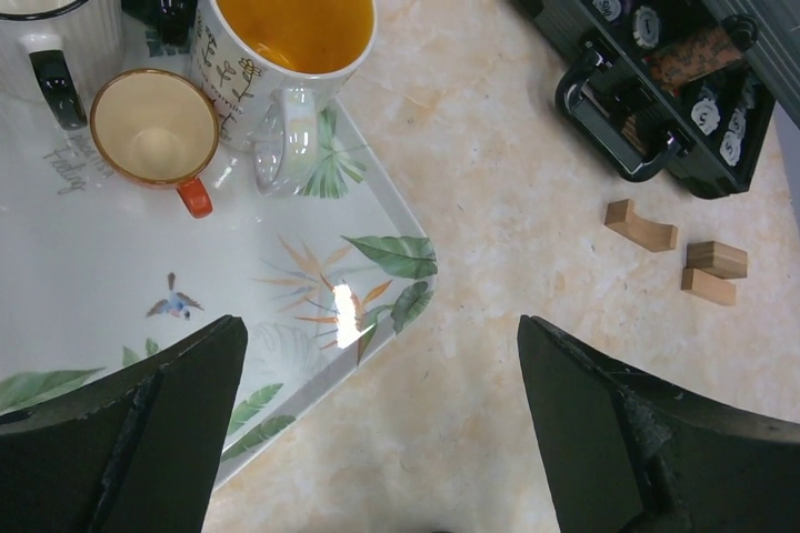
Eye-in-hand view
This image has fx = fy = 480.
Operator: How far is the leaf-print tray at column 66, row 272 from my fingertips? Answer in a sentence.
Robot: The leaf-print tray sits 23.3 centimeters from the gripper's fingertips.
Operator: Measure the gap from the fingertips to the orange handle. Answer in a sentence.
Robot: The separation between the fingertips and the orange handle measures 17.2 centimeters.
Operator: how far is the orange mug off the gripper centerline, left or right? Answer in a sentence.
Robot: I need to move sideways to line up with the orange mug, and the move is 14.3 centimeters to the left.
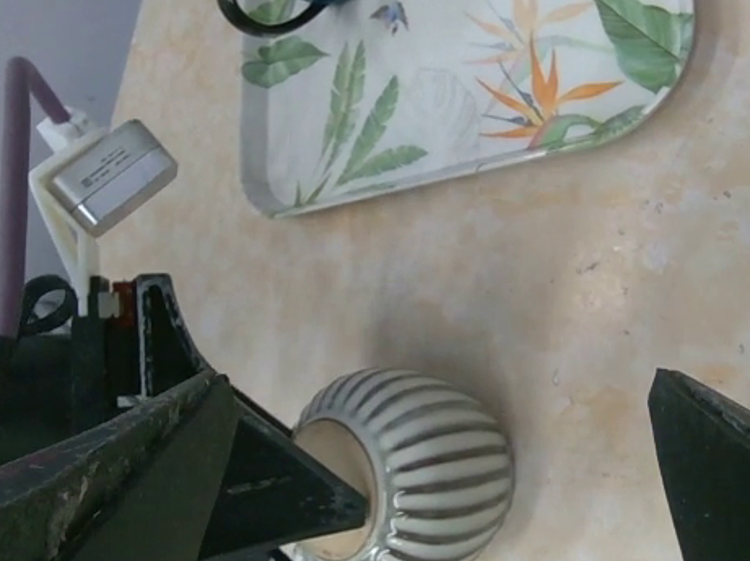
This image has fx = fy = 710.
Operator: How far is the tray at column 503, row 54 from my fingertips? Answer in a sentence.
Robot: The tray sits 24.3 centimeters from the gripper's fingertips.
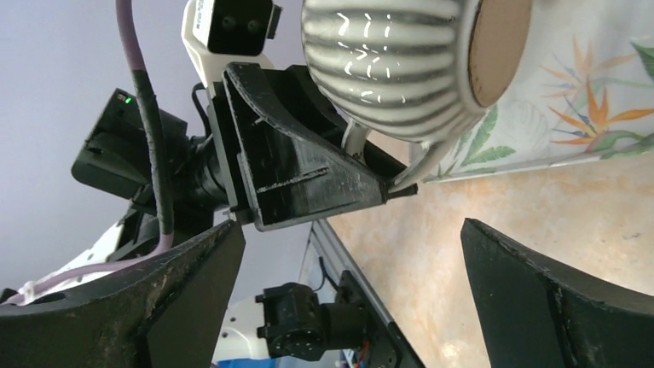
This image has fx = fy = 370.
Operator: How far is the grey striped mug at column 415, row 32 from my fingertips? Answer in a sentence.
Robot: The grey striped mug sits 7.7 centimeters from the gripper's fingertips.
